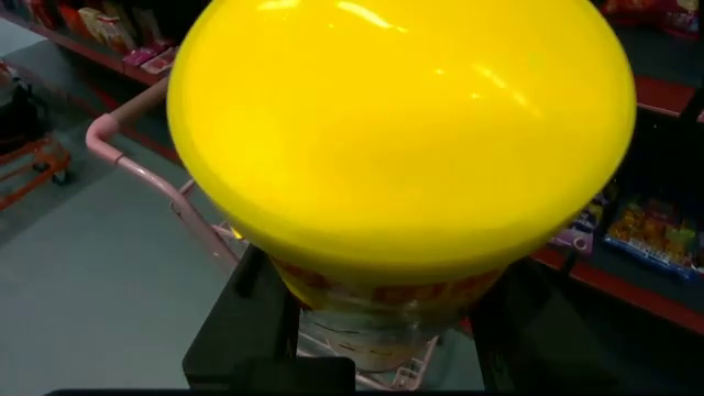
the surface at <161, 222> depth: 1.61 meters.
measured depth of the surface at <194, 318>: 1.33 meters.
extra depth of the surface at <131, 341> over the surface at <677, 300>: 0.56 meters.
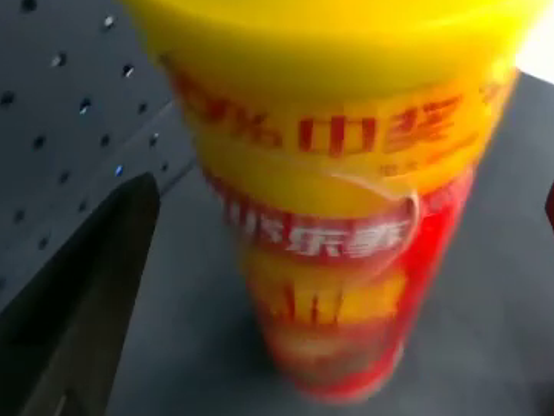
the surface at <157, 126> depth: 0.29 meters.
measured depth of the surface at <151, 71>: 0.27 meters.
extra depth of the surface at <502, 217> over the surface at <255, 66>: 0.22 meters.
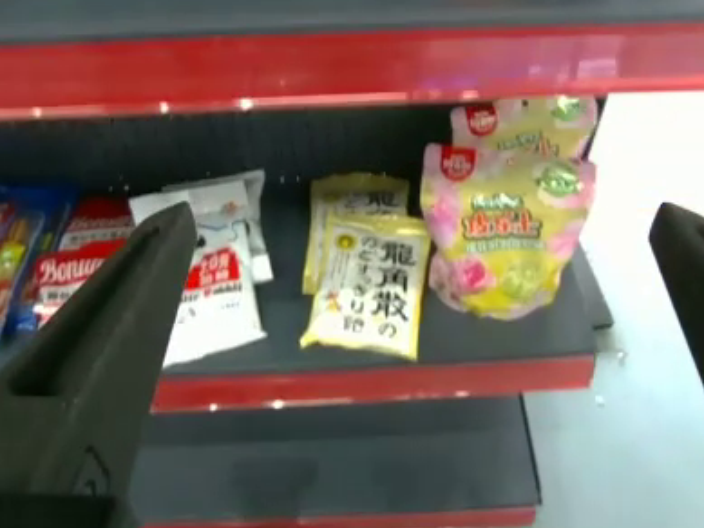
the surface at <677, 472> depth: 1.07 meters.
measured depth of the surface at <460, 53>: 0.34 meters.
extra depth of the surface at <38, 243> over the surface at <601, 8>: 0.44 meters.
